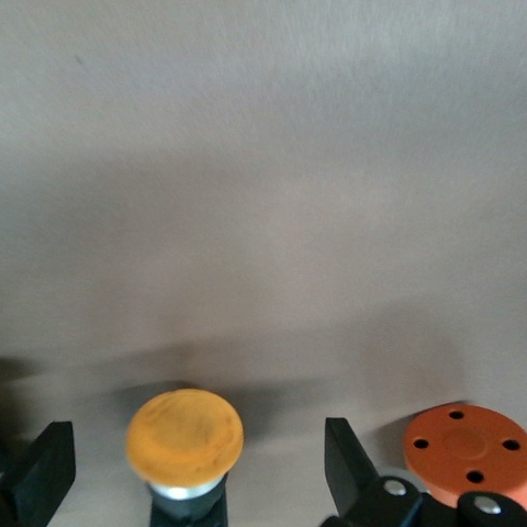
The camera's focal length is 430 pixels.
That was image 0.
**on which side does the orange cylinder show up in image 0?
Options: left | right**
right

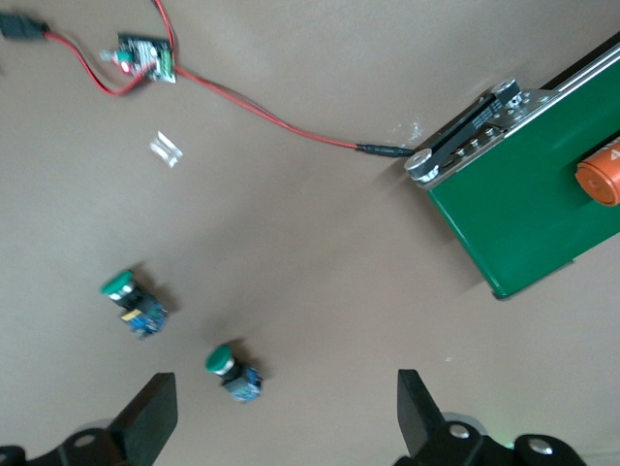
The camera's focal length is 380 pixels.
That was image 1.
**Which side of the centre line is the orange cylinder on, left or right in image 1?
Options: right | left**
right

